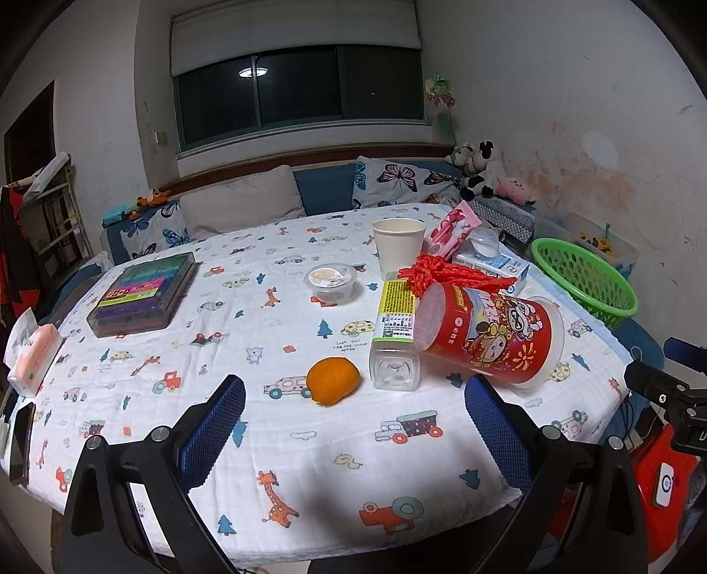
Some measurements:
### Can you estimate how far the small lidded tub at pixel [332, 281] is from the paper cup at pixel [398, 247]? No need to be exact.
Approximately 10 centimetres.

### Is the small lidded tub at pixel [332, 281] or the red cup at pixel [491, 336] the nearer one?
The red cup.

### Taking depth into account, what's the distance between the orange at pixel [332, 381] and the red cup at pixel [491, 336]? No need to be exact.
Approximately 14 centimetres.

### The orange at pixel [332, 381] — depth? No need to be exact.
Approximately 23 centimetres.

